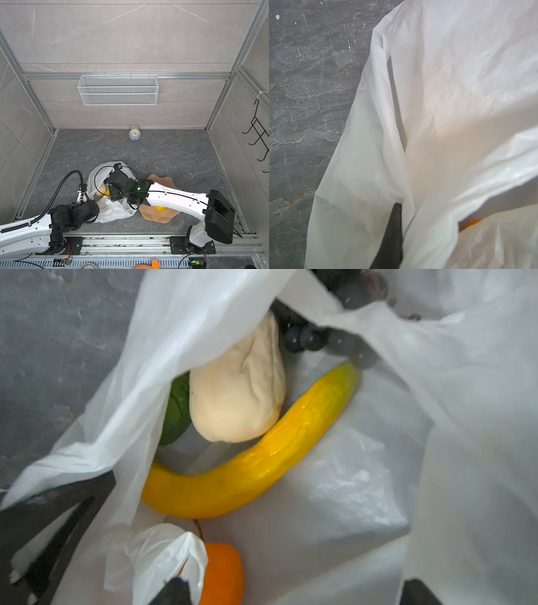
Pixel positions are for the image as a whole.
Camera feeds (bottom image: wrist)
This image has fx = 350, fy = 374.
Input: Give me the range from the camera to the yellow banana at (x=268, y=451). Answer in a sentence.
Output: From where the picture was taken, the yellow banana at (x=268, y=451) is about 23.0cm away.
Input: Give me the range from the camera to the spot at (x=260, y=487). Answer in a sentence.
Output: From where the picture was taken, the spot at (x=260, y=487) is about 23.5cm away.
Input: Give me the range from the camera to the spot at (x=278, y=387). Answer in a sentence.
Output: From where the picture was taken, the spot at (x=278, y=387) is about 23.3cm away.
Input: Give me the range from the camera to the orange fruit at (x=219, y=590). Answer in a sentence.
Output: From where the picture was taken, the orange fruit at (x=219, y=590) is about 23.3cm away.
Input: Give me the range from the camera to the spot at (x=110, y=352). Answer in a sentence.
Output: From where the picture was taken, the spot at (x=110, y=352) is about 32.2cm away.
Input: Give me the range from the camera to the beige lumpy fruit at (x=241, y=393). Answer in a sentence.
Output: From where the picture was taken, the beige lumpy fruit at (x=241, y=393) is about 22.0cm away.
